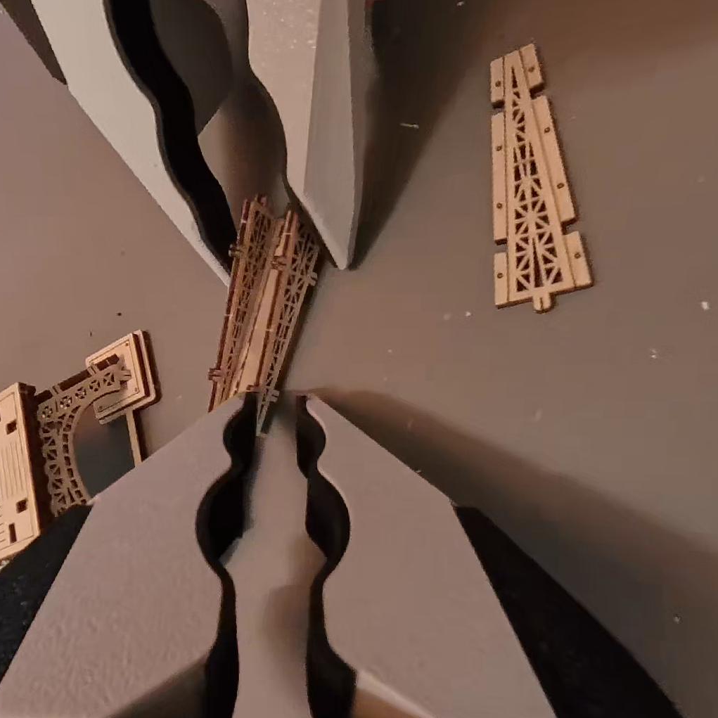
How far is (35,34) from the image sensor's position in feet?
0.460

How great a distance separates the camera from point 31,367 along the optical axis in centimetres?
20.5

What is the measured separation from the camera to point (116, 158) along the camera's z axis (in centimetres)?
20.8

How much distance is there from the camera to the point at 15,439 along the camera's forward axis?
0.473 feet

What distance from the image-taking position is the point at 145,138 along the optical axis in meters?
0.144

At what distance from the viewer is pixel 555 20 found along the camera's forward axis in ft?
0.507

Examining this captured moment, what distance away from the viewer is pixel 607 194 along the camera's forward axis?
140 mm

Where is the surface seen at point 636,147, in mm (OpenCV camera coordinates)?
(55, -41, 140)

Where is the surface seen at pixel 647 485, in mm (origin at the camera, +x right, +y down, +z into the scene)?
(56, 27, 121)

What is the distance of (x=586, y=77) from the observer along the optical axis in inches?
5.84

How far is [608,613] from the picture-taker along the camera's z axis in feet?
0.382
